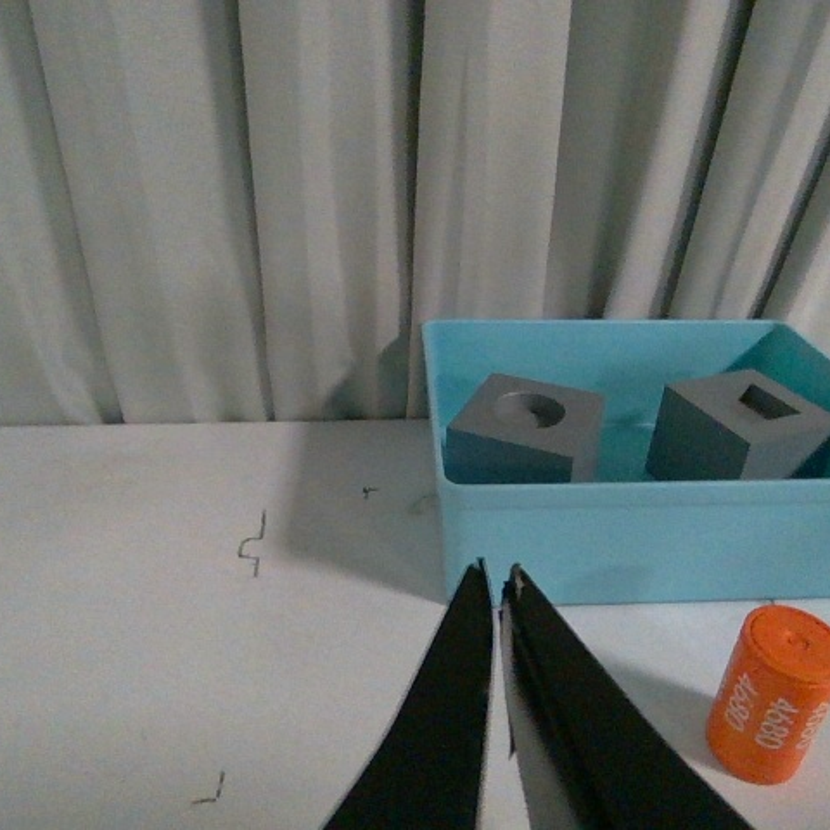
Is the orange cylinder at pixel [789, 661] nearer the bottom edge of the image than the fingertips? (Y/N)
Y.
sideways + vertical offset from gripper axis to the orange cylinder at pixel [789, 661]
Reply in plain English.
Lining up the fingers on the orange cylinder at pixel [789, 661] means moving them 0.156 m to the right and 0.173 m down.
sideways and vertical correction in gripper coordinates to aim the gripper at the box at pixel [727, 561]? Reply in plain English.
To center the box at pixel [727, 561] on the tool axis, the gripper moves 0.181 m to the right and 0.213 m down.
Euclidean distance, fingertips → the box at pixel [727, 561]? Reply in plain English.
From the end effector fingertips to the box at pixel [727, 561] it is 0.372 m.
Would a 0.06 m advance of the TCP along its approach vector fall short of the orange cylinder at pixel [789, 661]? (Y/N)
Y
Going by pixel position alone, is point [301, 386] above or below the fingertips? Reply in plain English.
Point [301, 386] appears above the fingertips in the image.
